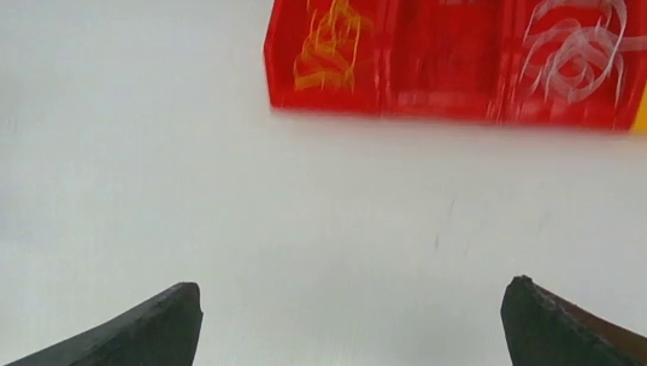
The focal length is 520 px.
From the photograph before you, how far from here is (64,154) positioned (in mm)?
647

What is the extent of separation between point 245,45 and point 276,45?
0.088 metres

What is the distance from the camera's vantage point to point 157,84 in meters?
0.653

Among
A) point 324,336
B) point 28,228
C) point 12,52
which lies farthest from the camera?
point 12,52

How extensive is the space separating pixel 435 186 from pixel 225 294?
247 millimetres

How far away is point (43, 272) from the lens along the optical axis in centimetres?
59.9

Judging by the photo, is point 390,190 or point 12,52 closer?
point 390,190

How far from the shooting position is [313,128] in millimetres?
589

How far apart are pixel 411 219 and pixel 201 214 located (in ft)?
0.755

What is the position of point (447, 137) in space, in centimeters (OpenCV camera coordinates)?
(13.3, -4.8, 55.2)

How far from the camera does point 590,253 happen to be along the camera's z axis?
1.577 feet

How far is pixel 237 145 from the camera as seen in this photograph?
0.601 m

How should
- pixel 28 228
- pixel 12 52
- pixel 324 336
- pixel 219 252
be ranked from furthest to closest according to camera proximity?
pixel 12 52
pixel 28 228
pixel 219 252
pixel 324 336

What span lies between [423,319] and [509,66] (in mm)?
259

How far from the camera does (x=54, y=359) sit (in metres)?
0.090

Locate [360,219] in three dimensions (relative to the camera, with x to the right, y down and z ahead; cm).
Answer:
(4.0, 3.9, 54.1)

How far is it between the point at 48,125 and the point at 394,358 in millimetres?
503

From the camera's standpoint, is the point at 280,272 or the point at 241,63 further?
the point at 241,63

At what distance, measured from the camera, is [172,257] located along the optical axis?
572 mm

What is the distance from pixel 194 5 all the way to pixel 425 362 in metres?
0.512

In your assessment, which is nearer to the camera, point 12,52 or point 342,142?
point 342,142

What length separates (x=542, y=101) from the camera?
0.505 meters

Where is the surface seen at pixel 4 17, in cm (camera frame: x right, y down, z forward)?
(-42.9, -22.2, 74.4)
